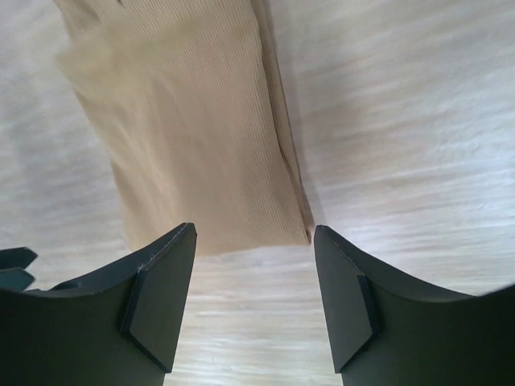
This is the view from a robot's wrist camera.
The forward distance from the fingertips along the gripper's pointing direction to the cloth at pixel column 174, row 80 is 0.116 m.
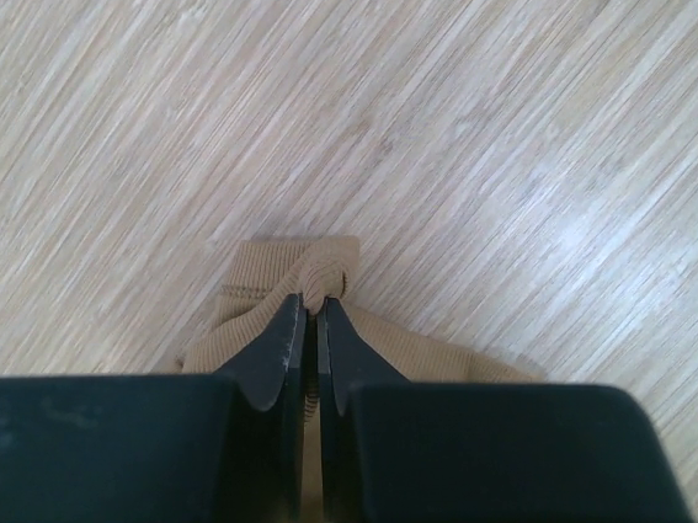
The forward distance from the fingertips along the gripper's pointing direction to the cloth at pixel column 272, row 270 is 0.036 m.
